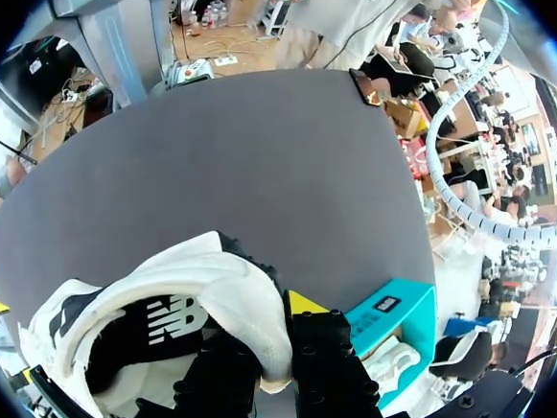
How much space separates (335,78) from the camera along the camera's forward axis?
51.6cm

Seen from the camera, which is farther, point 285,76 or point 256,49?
point 256,49

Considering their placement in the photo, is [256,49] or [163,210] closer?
[163,210]

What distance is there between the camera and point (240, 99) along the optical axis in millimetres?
415

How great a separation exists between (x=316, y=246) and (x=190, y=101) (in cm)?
43.1

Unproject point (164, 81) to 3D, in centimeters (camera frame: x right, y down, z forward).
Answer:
(-49.9, -56.9, 65.7)

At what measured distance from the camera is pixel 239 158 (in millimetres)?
398

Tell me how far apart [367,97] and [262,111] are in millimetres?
363

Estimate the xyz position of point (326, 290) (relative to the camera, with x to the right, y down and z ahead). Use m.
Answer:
(0.107, 0.181, 0.416)

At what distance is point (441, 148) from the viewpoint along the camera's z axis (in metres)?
1.73

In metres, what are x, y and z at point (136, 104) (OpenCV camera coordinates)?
(-0.328, -0.245, 0.340)

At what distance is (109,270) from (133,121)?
0.32 m

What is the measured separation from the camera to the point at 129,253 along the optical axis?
30.8 cm

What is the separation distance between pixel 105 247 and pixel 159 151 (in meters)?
0.23

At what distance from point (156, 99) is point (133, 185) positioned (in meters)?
0.21

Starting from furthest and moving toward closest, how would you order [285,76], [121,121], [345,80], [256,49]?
[256,49]
[345,80]
[285,76]
[121,121]

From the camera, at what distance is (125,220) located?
12.34 inches

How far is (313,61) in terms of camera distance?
2.324 ft

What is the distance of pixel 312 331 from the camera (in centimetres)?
7.9

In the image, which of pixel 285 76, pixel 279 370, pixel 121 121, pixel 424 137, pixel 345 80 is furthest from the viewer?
pixel 424 137

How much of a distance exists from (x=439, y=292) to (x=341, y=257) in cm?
225.6

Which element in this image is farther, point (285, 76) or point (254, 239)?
point (285, 76)

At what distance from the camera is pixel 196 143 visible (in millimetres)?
375
